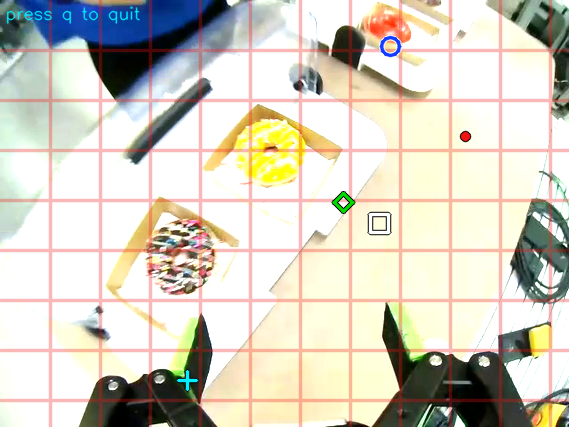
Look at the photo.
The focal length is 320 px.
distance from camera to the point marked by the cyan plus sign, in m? 0.10 meters.
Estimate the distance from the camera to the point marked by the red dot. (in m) 0.46 meters.
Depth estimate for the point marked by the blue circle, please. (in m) 0.49 meters.
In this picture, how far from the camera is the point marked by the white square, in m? 0.42 meters.
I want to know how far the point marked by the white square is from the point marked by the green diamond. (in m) 0.06 meters.
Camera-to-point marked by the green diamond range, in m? 0.39 meters.
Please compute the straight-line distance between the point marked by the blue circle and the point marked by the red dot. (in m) 0.20 meters.
